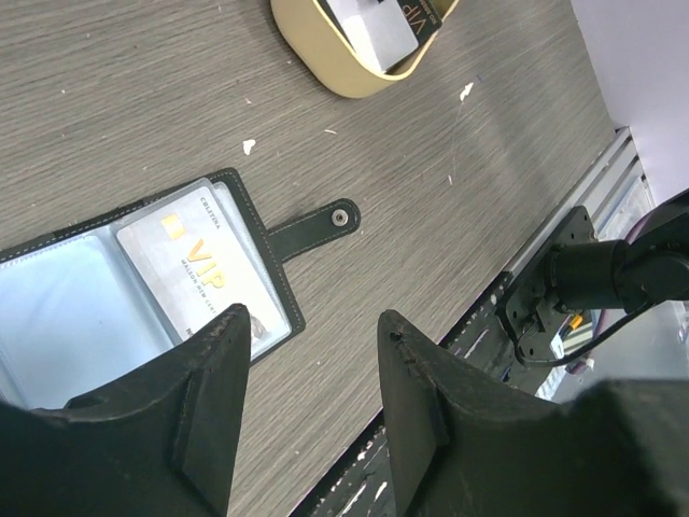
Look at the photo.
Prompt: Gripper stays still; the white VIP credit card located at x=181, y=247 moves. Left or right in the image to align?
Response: Right

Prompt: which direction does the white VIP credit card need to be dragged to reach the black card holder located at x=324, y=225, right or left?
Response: Right

